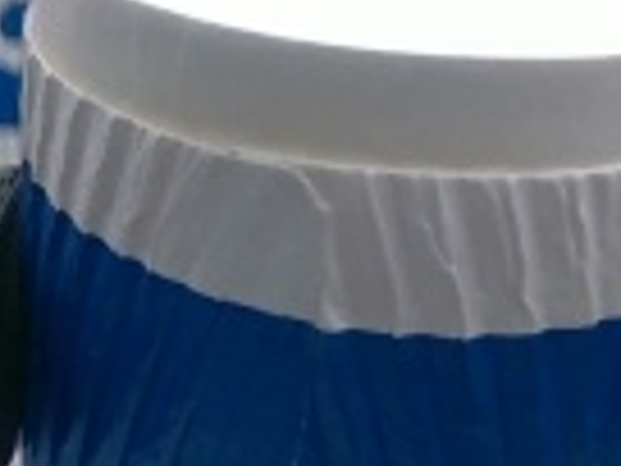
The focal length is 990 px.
From the look of it, the cup near (x=390, y=312) is 7 cm from the camera.
Seen from the camera, the point at (x=134, y=381) lies at a depth of 7 cm.
Along the camera's viewing axis, the point at (x=513, y=207) is 6 cm out.
The distance between the camera and the point at (x=121, y=111) comes out to 7 cm.
The depth of the point at (x=591, y=376) is 7 cm.
